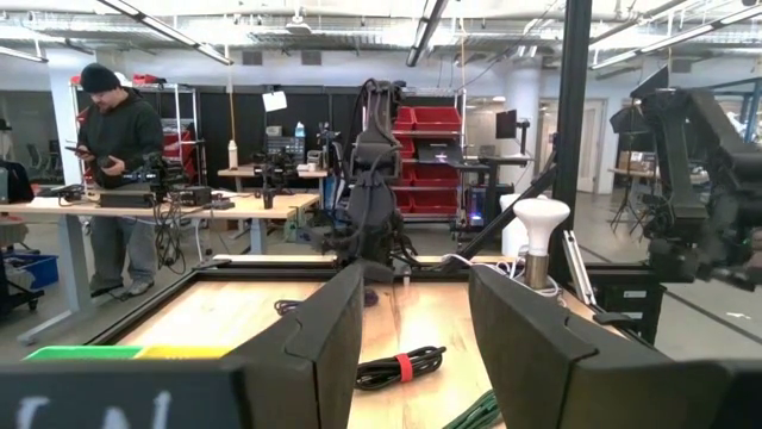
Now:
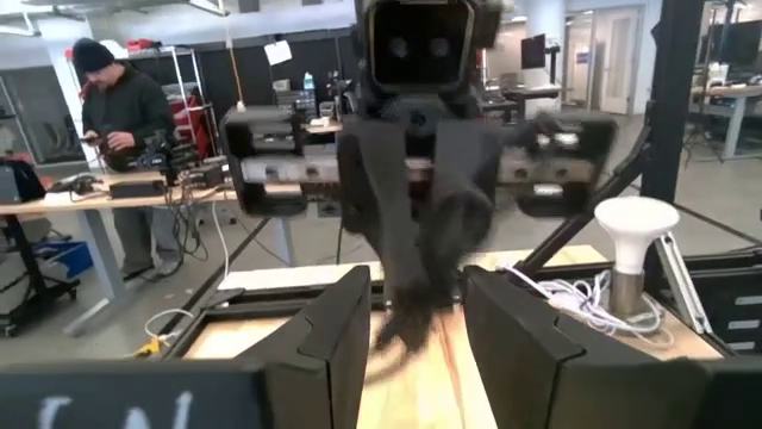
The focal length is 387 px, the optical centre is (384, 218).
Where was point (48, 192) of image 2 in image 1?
[36, 196]
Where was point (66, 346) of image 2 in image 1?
[17, 353]
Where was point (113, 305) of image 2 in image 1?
[74, 318]
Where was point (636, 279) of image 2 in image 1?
[543, 260]
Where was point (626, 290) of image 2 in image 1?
[536, 269]
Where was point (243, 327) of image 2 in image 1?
[225, 287]
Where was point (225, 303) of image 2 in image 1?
[214, 267]
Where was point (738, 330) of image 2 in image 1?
[627, 320]
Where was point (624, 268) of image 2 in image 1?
[534, 251]
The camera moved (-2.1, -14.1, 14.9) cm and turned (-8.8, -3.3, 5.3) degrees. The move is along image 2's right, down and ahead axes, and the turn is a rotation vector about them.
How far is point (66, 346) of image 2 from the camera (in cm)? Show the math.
In image 1: (17, 353)
Lens distortion: small
Without the rotation = (17, 353) rotated by (8.8, 3.3, -5.3) degrees = (82, 313)
Parallax in y = 313 - 346 = -33 px
Pixels from centre = 313 - 218 = 95 px
Depth = (focal length * move down - pixels from centre * move ahead) / parallax = (387 * (-14.1) - 95 * 14.9) / (-33) = (-5456.7 - 1415.5) / (-33) = -6872.2 / (-33) = 208.2 cm
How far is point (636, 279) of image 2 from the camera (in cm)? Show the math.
In image 1: (543, 260)
Lens distortion: small
Without the rotation = (543, 260) rotated by (8.8, 3.3, -5.3) degrees = (570, 185)
Parallax in y = 185 - 279 = -94 px
Pixels from centre = 185 - 218 = -33 px
Depth = (focal length * move down - pixels from centre * move ahead) / parallax = (387 * (-14.1) - (-33) * 14.9) / (-94) = (-5456.7 - (-491.7)) / (-94) = -4965 / (-94) = 52.8 cm
